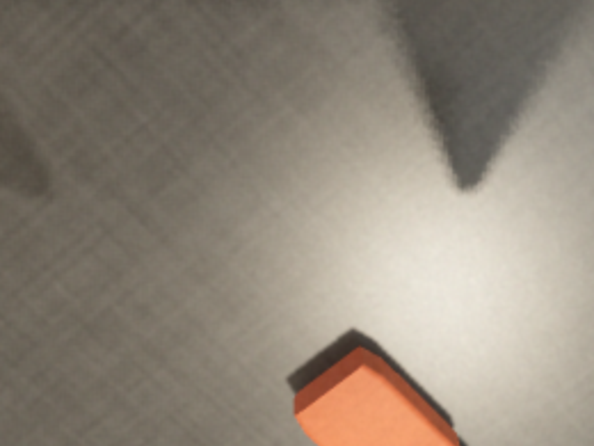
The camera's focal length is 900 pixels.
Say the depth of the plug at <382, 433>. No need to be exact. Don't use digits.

twenty-two centimetres

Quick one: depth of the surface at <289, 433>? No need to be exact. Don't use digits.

twenty-three centimetres

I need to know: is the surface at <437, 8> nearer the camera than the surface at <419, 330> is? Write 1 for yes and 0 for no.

1

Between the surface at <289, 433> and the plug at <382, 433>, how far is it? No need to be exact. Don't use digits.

three centimetres

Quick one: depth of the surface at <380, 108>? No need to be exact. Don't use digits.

twenty centimetres

